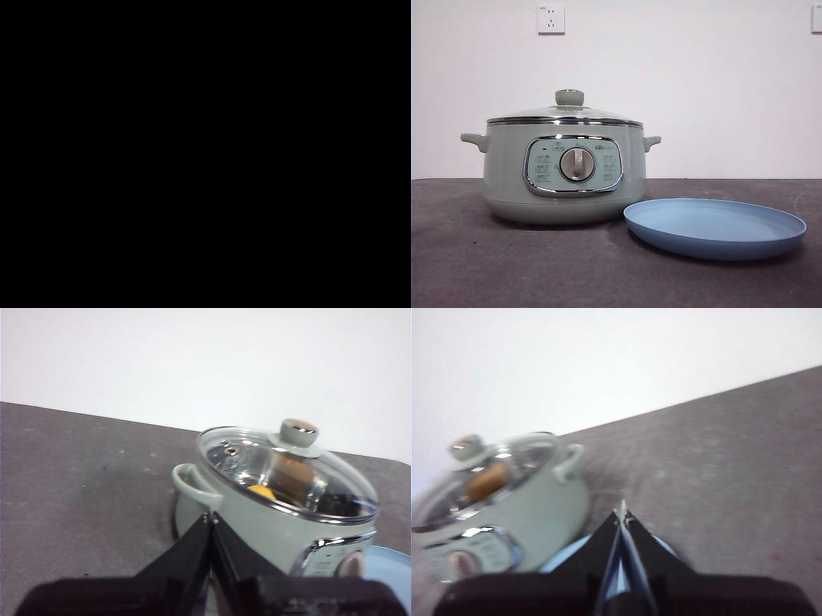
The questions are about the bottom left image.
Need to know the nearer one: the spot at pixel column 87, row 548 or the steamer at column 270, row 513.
The steamer at column 270, row 513
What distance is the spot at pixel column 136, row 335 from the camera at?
0.713m
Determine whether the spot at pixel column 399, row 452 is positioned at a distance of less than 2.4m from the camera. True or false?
True
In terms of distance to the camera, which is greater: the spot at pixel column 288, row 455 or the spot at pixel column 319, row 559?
The spot at pixel column 288, row 455
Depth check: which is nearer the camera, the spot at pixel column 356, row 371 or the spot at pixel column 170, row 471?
The spot at pixel column 170, row 471
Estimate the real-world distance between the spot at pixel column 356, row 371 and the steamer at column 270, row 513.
0.782m
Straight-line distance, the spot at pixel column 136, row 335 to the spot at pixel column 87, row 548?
0.547m
